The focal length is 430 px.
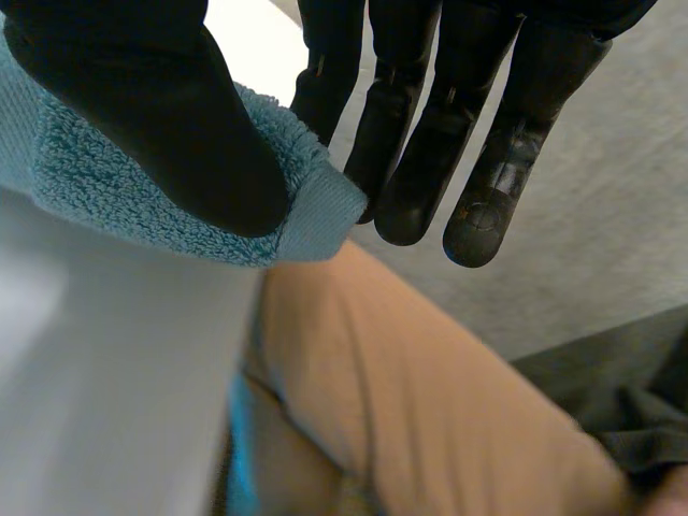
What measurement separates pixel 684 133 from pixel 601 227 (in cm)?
18.9

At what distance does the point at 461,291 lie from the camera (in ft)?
2.968

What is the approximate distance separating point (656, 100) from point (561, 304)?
1.431ft

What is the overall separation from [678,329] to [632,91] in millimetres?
523

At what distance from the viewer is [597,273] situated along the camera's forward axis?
825mm

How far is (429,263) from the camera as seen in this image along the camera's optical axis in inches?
34.02

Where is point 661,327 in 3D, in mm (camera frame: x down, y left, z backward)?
(148, -653, -851)

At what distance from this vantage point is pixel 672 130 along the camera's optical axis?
0.638 metres

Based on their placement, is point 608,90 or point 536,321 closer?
point 608,90

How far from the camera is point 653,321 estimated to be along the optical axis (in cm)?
85.1

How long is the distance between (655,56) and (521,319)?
0.555 metres

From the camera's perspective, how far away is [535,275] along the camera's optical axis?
852 millimetres

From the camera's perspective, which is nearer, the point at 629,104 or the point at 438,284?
the point at 629,104

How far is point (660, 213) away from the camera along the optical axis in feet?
2.388

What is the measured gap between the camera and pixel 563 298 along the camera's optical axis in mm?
883

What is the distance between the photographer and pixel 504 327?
965 millimetres

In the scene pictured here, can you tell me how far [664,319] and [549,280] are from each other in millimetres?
243

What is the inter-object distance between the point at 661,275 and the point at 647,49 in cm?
44.9

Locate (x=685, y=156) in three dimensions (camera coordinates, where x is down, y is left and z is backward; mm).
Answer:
(-155, -544, -662)

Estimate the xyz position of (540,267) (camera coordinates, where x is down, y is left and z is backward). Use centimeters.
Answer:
(2.5, -39.6, -83.6)
